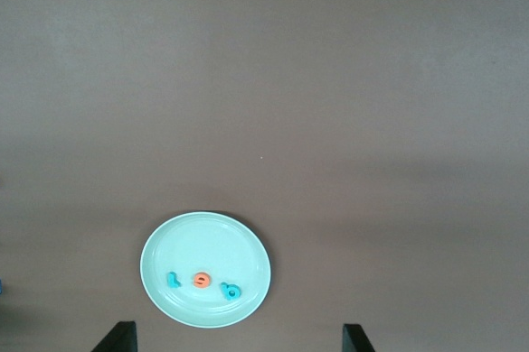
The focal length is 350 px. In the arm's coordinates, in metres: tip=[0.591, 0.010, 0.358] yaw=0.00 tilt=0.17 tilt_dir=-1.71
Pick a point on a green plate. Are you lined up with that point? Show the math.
Green plate: pixel (200, 239)
Where the gripper would land: (261, 175)
Offset right in the image ≈ -0.096 m
Offset up in the image ≈ -0.100 m
Image right, in the arm's axes = (cos(yaw), sin(yaw)) = (cos(0.00), sin(0.00)) = (1.000, 0.000)
Image up, in the arm's axes = (-sin(yaw), cos(yaw)) = (0.000, 1.000)
Move = offset right × image right + offset up × image up = -0.096 × (1.000, 0.000) + (-0.100) × (0.000, 1.000) = (-0.096, -0.100) m
Goal = tip + move = (0.591, 0.010) + (-0.096, -0.100) = (0.495, -0.090) m
Distance to move = √((-0.096)² + (-0.100)²) = 0.139 m
Lined up (within 0.02 m)? 0.139 ≥ 0.02, so no
